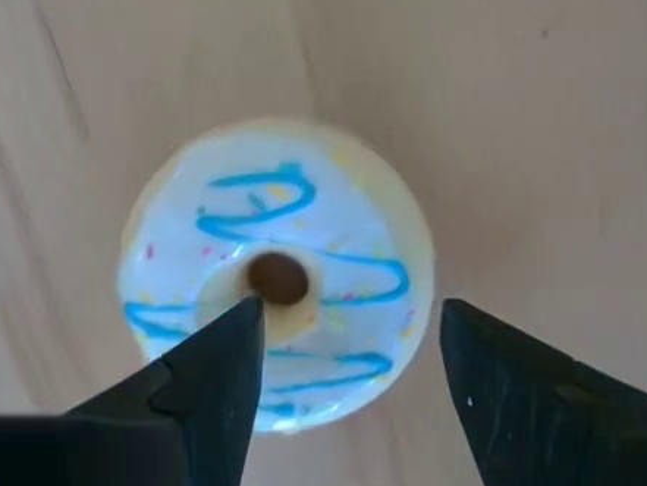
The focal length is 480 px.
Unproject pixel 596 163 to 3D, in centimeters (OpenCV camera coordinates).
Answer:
(7.9, -2.3, 13.8)

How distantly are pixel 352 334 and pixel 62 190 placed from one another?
0.10m

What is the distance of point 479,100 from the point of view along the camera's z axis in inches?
5.22

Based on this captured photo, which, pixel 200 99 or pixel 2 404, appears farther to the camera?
pixel 2 404

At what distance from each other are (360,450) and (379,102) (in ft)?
0.38

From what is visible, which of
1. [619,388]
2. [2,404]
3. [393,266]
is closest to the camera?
[619,388]

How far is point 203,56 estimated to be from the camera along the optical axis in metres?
0.13

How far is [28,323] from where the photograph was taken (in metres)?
0.15

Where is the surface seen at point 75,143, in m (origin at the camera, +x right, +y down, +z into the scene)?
(-0.074, -0.030, 0.139)

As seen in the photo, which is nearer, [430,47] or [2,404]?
[430,47]

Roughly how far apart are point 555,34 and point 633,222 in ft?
0.19

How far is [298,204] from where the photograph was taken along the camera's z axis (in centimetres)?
11.3

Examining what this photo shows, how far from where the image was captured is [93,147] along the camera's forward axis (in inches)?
5.46

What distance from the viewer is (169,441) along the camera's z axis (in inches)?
2.04

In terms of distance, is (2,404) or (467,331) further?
(2,404)

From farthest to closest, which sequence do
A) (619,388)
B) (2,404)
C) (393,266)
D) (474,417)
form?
(2,404) > (393,266) > (474,417) > (619,388)

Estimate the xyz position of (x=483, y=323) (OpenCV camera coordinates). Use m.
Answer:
(0.030, 0.015, 0.090)

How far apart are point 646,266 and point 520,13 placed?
0.272 ft

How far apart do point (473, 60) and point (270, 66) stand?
0.182 feet

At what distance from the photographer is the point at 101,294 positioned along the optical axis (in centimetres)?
15.1

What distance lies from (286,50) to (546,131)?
76mm

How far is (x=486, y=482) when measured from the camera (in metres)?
0.09

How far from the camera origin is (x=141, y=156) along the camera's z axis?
0.456 feet
